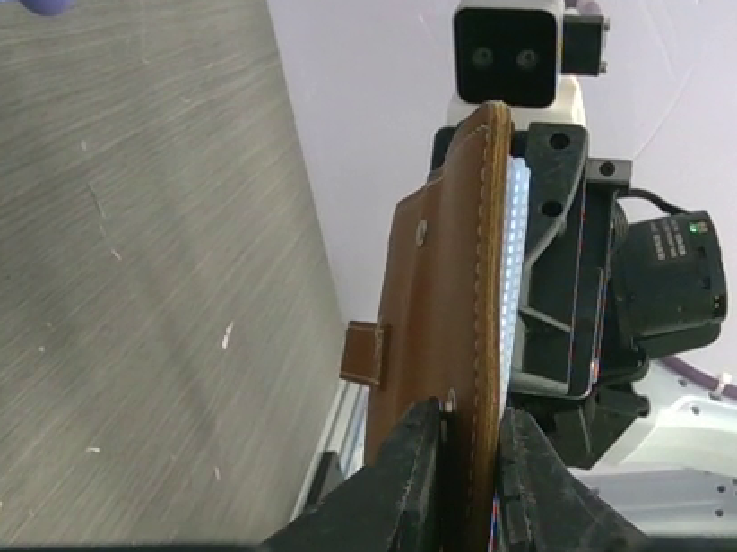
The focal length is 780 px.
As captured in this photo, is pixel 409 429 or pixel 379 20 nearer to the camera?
pixel 409 429

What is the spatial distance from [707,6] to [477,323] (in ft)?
2.235

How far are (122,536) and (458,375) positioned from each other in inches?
10.69

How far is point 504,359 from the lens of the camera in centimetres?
13.5

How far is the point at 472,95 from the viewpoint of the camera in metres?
0.320

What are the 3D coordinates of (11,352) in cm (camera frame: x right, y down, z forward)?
(-13.0, 2.9, 30.4)

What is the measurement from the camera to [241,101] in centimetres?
59.9

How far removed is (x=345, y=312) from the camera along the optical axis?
82.6cm

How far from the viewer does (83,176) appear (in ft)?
1.218

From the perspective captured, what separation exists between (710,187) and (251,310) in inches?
18.71

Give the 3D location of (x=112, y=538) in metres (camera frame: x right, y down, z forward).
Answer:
(-0.109, 0.114, 0.345)

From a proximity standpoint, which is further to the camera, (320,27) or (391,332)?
(320,27)

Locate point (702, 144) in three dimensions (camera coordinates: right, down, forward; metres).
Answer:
(0.327, -0.130, 0.729)

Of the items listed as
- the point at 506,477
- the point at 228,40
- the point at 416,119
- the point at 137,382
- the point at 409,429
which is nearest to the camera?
the point at 506,477

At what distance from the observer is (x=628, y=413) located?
1.315 feet

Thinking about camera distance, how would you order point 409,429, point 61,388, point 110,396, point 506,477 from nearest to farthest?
point 506,477
point 409,429
point 61,388
point 110,396

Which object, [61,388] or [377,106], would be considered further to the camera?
[377,106]

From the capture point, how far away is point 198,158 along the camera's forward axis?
0.506 meters

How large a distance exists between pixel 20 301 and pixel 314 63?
1.573 feet

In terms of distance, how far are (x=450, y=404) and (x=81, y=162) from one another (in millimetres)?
288

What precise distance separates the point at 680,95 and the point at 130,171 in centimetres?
52.9

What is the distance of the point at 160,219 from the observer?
440 mm

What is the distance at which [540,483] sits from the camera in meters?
0.096
